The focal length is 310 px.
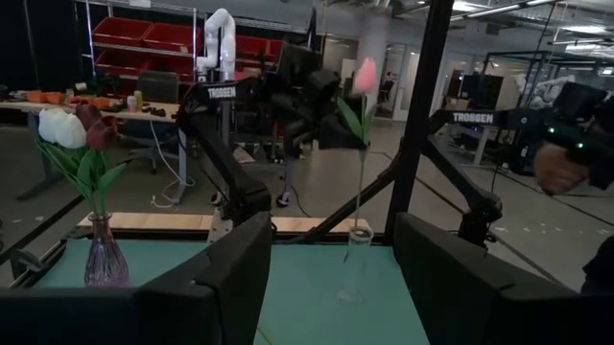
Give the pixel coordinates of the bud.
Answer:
[366, 74]

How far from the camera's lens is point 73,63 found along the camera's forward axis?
3890 mm

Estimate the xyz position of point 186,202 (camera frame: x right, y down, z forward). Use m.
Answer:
(-1.139, 0.255, 2.885)

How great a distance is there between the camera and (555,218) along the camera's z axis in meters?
3.529

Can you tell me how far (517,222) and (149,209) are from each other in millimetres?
3660

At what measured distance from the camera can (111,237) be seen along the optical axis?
1.789ft

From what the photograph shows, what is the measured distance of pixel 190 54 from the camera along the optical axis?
3648 millimetres

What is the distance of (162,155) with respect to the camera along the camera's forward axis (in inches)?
131.35

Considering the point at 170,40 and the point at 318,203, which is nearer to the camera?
the point at 318,203

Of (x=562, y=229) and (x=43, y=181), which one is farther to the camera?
(x=562, y=229)

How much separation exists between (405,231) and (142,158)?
4.143 meters

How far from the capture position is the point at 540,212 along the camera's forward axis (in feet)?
11.922

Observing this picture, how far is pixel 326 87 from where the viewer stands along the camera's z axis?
1.609 feet

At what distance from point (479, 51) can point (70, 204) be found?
232.19 inches

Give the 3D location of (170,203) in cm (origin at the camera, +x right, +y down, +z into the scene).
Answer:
(-126.6, 25.8, 282.4)

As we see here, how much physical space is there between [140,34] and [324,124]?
13.562ft

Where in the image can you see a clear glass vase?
[357,266]

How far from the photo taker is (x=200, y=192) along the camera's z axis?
3124 millimetres

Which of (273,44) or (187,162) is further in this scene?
(273,44)
